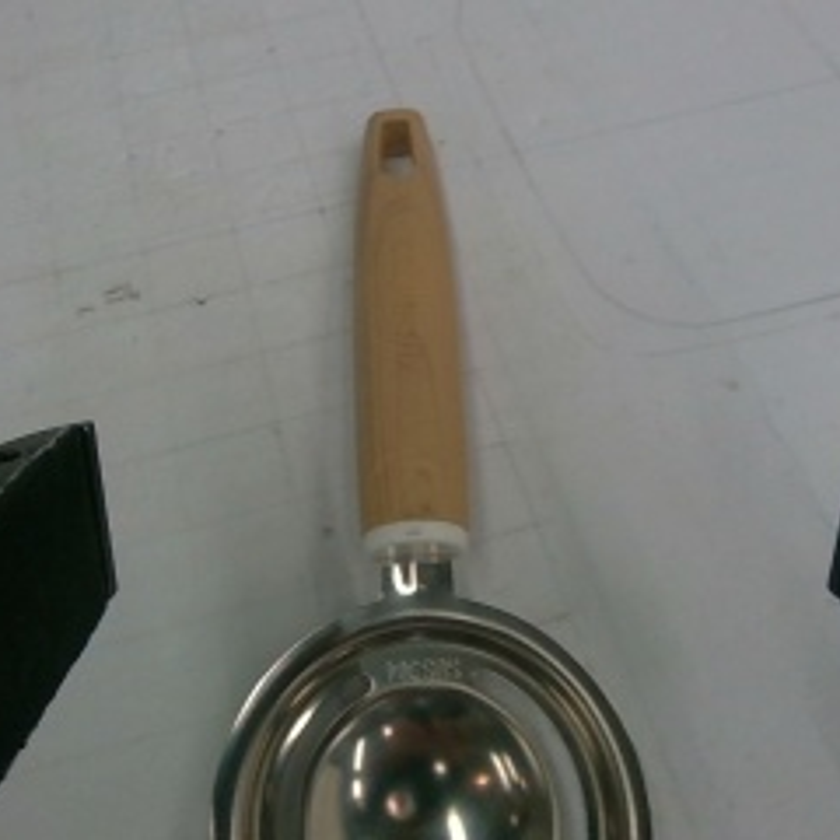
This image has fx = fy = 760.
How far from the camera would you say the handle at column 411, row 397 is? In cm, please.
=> 15.4 cm
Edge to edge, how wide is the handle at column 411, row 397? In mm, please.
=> 21 mm
